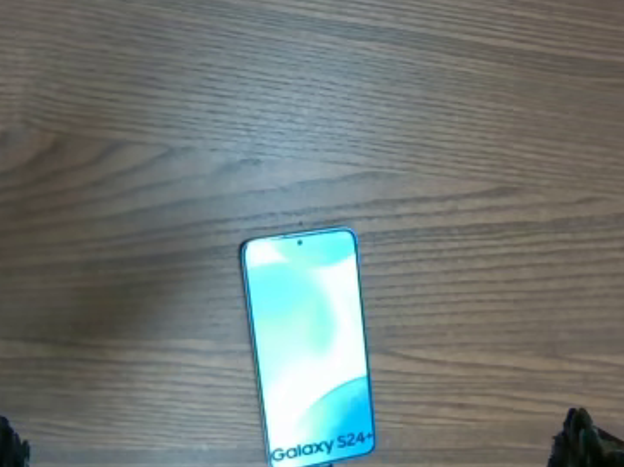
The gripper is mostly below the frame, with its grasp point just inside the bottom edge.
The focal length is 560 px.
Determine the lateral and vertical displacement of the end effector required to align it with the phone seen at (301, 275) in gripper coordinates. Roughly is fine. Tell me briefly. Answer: Move 6 mm to the right and 102 mm down.
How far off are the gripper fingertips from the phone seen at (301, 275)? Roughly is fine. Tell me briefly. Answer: The phone is 267 mm away.
